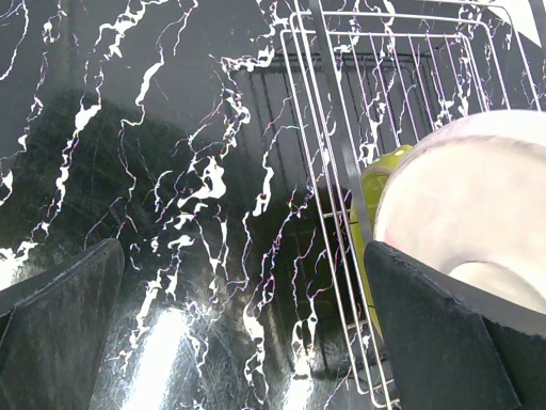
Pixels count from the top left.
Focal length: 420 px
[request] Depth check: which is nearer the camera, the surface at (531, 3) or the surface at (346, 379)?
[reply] the surface at (346, 379)
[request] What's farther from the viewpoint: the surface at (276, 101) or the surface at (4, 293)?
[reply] the surface at (276, 101)
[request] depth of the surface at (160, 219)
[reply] about 36.2 cm
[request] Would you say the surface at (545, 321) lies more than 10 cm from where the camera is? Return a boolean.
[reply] false
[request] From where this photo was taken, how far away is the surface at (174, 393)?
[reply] about 34.6 cm
